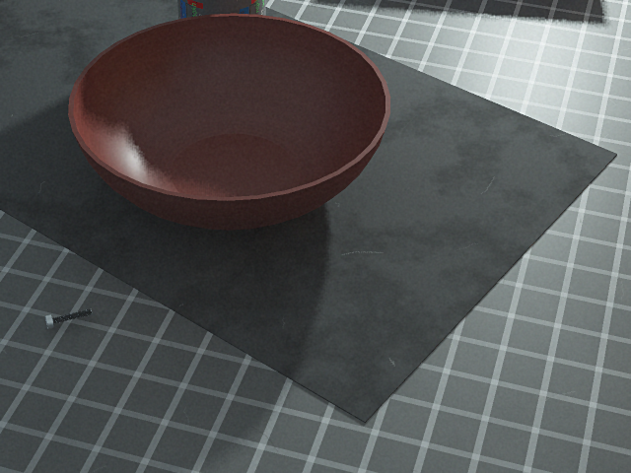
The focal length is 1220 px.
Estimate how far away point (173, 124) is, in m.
0.793
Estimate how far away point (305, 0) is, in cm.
93.3
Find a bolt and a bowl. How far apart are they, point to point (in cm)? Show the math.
Bolt: pixel (66, 317), depth: about 66.8 cm
Bowl: pixel (230, 118), depth: about 80.4 cm
Gap across the image: about 14.6 cm
Depth gap = 80.4 - 66.8 = 13.6 cm
Distance = sqrt(gap across the image^2 + depth gap^2) = sqrt(14.6^2 + 13.6^2) = 20.0 cm
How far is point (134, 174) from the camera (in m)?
0.749
